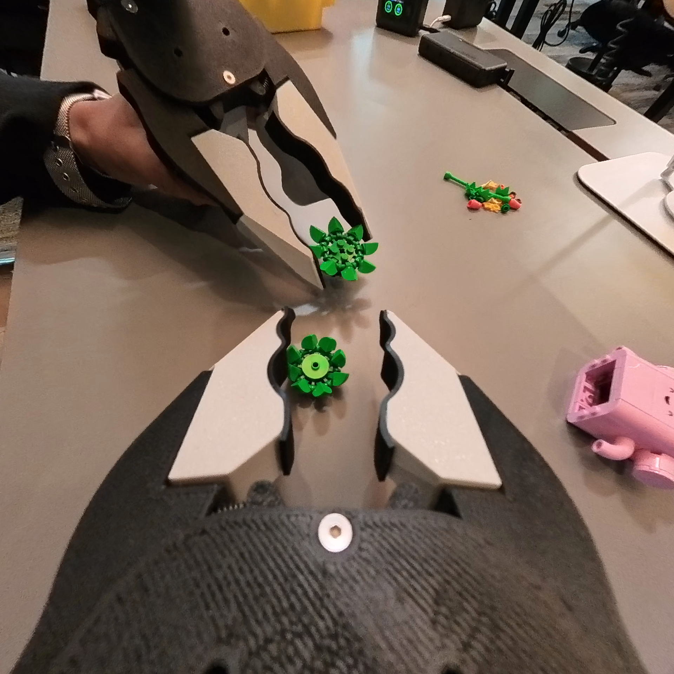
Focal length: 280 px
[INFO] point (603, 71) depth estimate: 49.7 in.
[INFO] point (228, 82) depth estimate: 5.6 in.
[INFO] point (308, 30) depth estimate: 17.8 in.
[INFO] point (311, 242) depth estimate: 9.1 in.
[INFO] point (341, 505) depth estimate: 5.7 in.
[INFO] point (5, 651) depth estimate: 4.3 in.
